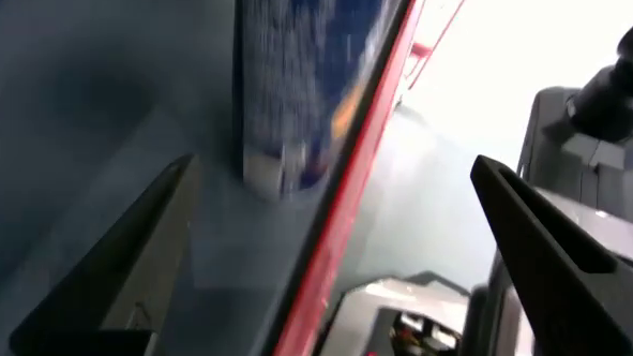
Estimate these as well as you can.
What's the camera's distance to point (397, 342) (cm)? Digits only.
93.3
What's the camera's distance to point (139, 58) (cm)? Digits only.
26.6
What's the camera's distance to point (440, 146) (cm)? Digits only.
149.4
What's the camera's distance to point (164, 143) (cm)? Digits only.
23.7
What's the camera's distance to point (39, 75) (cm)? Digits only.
24.5
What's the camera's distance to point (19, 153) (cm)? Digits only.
21.7
